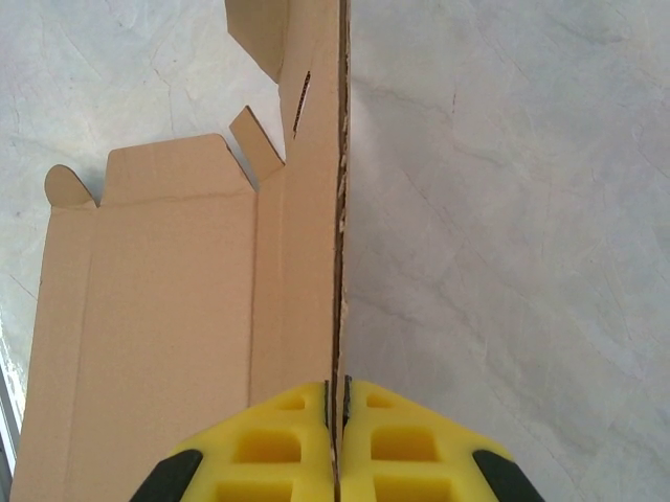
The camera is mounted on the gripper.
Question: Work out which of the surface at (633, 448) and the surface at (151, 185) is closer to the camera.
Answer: surface at (633, 448)

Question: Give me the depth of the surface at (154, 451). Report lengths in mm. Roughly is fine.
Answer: 304

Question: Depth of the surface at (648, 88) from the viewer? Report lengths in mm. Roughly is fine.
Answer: 317

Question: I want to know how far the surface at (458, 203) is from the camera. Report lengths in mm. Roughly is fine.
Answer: 323

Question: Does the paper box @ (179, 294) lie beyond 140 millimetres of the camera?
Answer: Yes.

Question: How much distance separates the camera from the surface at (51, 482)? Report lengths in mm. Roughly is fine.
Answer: 315

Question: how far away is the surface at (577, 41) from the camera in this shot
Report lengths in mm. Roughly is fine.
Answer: 332

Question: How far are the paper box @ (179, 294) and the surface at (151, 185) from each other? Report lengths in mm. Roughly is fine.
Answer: 102

